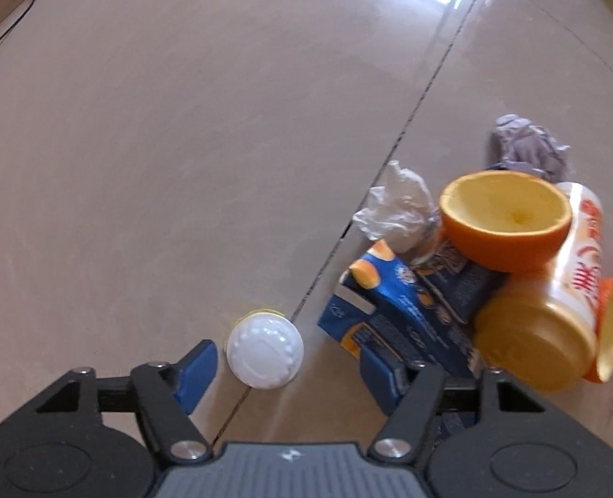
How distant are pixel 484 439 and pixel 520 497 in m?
0.02

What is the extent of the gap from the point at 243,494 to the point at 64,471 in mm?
35

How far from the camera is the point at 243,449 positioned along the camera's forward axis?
5.9cm

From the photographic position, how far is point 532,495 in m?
0.04

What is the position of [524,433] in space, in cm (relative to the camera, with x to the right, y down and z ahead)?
(4.9, 4.0, 5.6)

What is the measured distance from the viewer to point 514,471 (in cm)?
4.6

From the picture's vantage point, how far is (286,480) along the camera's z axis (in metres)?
0.05

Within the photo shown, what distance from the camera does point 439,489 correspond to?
4.6 centimetres

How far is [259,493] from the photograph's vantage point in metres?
0.05

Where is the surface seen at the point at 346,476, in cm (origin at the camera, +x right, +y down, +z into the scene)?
(0.8, 4.1, 5.2)

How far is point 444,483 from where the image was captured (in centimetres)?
4.7

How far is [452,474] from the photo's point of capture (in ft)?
0.16

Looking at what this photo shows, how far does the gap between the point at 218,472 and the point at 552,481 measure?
0.209ft

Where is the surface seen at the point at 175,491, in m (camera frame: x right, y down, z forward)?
(-0.022, 0.041, 0.045)

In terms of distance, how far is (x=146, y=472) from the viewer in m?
0.05
